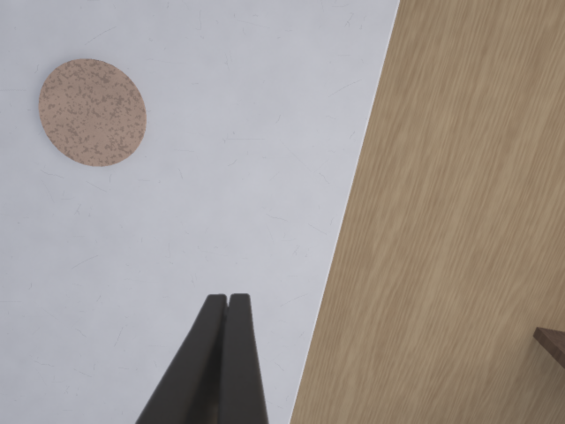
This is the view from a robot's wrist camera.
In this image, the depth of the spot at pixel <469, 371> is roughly 129.7 cm.
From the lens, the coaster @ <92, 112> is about 36.4 cm away.
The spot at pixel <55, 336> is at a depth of 43.5 cm.
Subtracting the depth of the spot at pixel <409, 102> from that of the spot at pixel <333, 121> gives -68.5 cm.
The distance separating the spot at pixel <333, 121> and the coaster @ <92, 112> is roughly 20.7 cm.
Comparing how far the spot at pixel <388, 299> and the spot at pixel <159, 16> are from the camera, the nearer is the spot at pixel <159, 16>.
